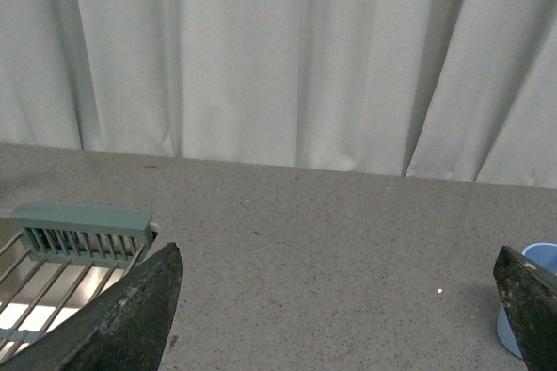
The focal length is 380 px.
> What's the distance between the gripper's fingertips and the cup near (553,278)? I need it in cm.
The fingertips are 5.1 centimeters from the cup near (553,278).
